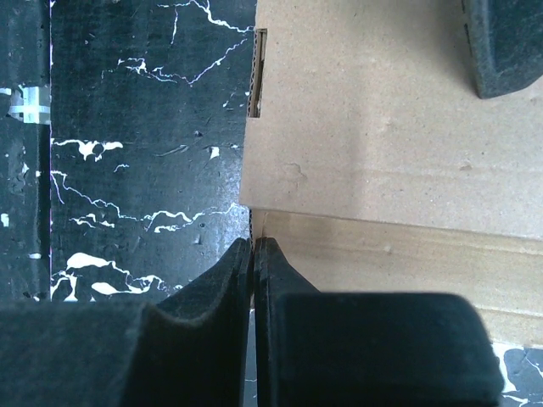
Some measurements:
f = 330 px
Prompt: Measure the spot at (466, 29) to the spot at (161, 47), straight line. I need it in centimeters.
Response: 14.2

Prompt: Estimate the camera's range to the spot at (161, 47). I need it in centimeters.
Response: 17.2

Prompt: Work out how far the spot at (369, 204) is from the camera's viewpoint. I need it in centimeters.
Response: 10.5

Prompt: What is the distance between the camera and the spot at (227, 145)? I need it in centimeters.
Response: 17.1

Prompt: How far away from the viewer does the spot at (466, 29) sit? I need it in centimeters.
Response: 9.0

